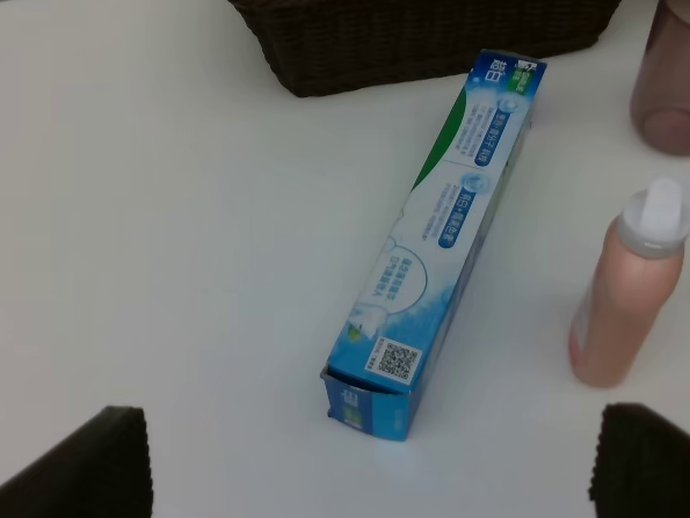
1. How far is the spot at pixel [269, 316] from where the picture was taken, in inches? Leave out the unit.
15.7
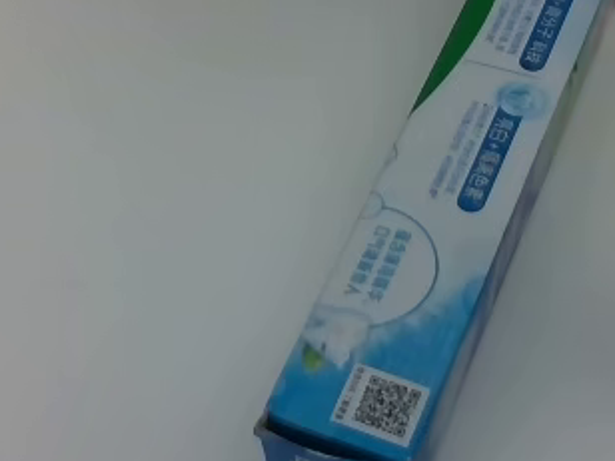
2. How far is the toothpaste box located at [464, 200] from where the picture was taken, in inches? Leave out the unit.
13.8
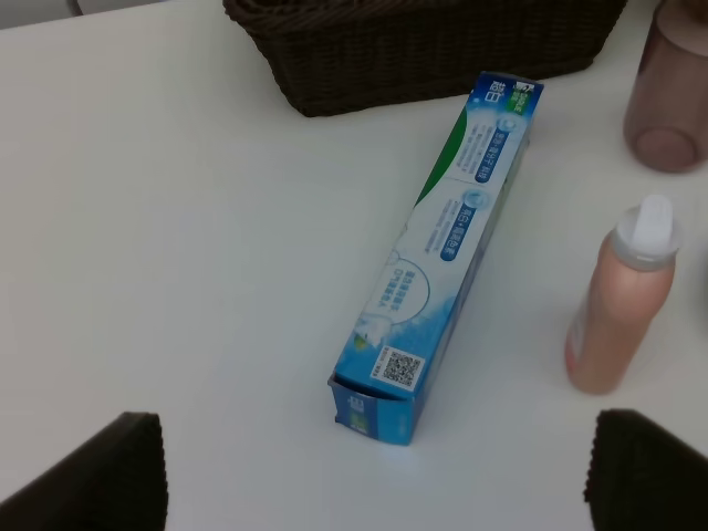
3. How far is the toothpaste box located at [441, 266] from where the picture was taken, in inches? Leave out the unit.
13.6
